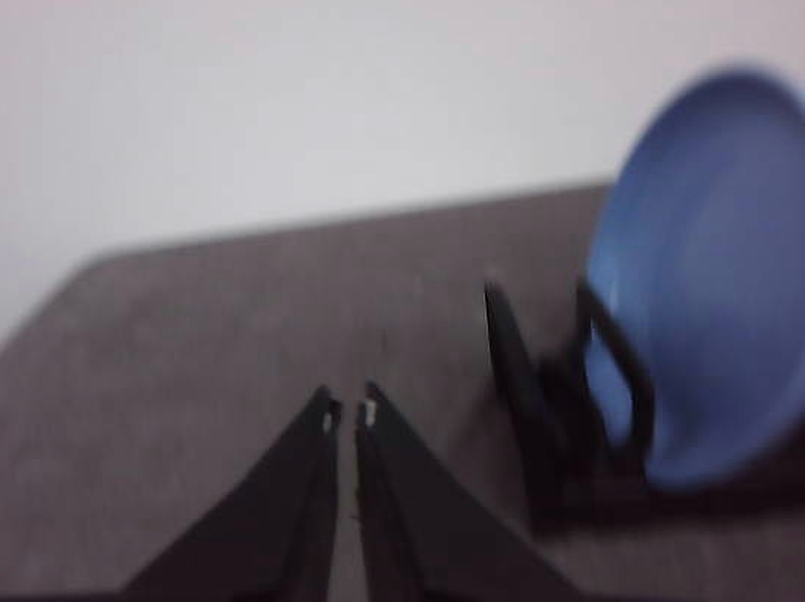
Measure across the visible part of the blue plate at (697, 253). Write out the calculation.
Actual span: about 19.1 cm
Opposite edges: (696, 85), (696, 486)
Span in pixels = 486 - 85 = 401 px
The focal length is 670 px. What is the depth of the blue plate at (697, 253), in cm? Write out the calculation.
Depth = focal length * actual span / span in pixels = 670 * 19.1 / 401 = 31.9 cm
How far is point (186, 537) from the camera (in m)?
0.08
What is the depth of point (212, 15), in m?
0.69
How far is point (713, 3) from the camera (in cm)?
66.0
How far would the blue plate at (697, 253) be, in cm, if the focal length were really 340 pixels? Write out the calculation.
Depth = focal length * actual span / span in pixels = 340 * 19.1 / 401 = 16.2 cm
